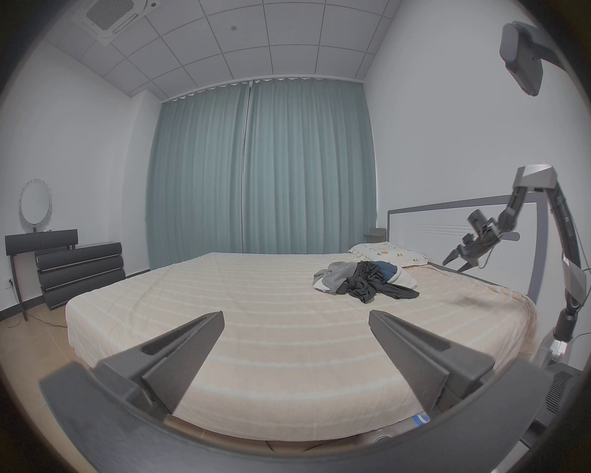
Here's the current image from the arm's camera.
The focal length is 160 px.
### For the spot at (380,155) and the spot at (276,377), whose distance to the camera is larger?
The spot at (380,155)

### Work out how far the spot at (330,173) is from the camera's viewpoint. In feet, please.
6.1 feet

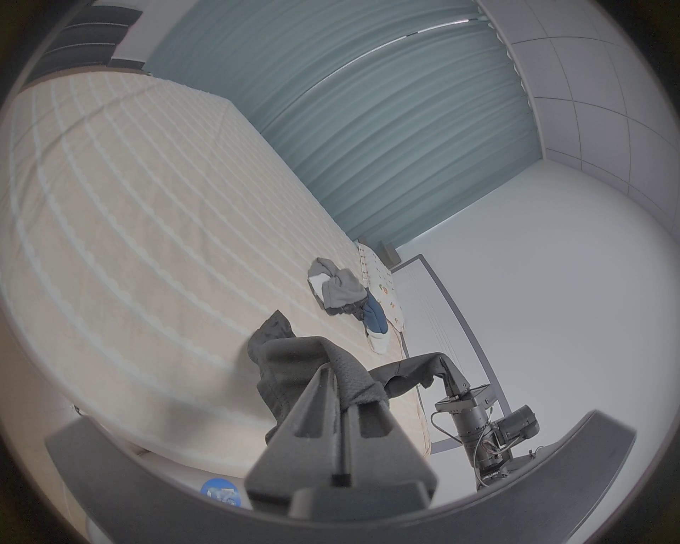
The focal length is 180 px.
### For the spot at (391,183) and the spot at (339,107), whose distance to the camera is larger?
The spot at (391,183)

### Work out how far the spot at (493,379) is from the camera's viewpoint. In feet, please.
2.2 feet

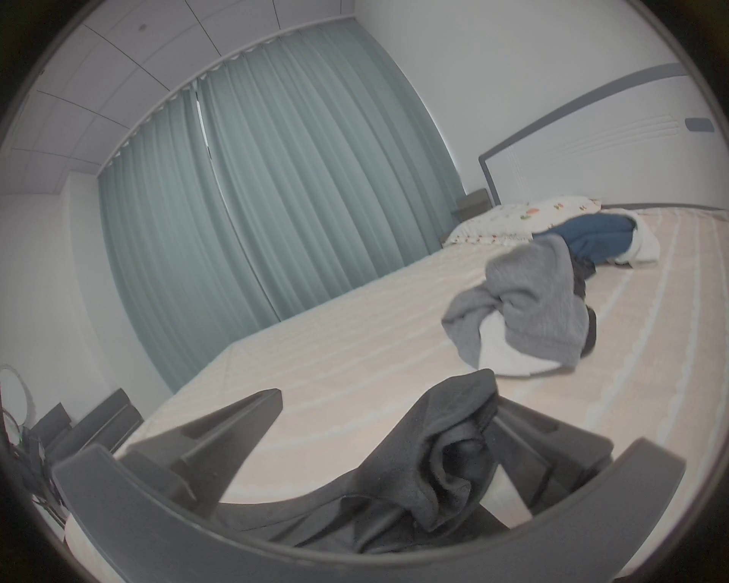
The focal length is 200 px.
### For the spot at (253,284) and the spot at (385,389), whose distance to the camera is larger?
The spot at (253,284)

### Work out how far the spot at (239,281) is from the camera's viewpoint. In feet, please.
4.2 feet

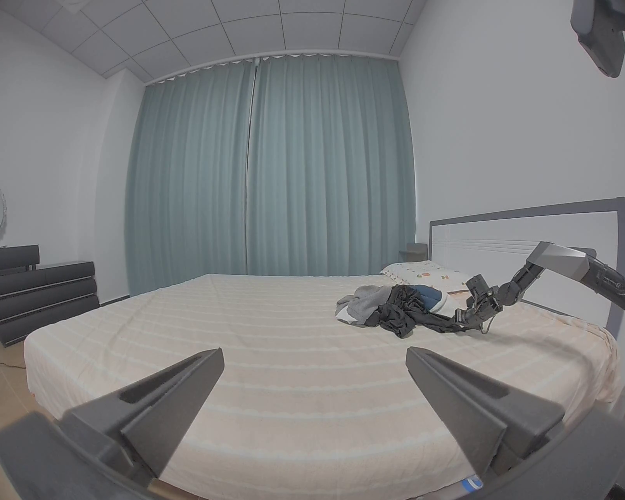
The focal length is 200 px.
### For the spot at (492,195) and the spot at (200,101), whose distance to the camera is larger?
The spot at (200,101)

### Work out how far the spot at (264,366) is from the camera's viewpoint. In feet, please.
1.4 feet

